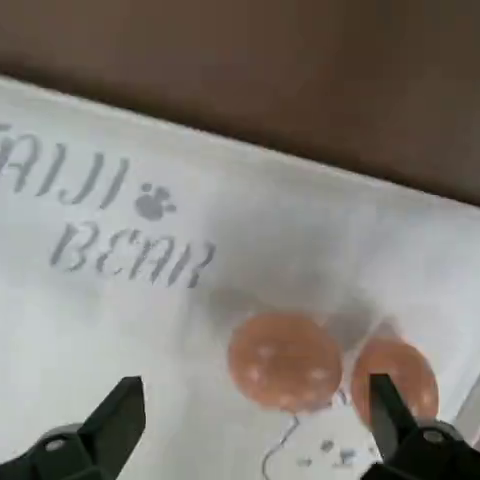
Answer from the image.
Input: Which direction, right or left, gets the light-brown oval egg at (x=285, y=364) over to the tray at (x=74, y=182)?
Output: left
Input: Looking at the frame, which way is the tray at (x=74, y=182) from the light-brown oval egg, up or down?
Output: up
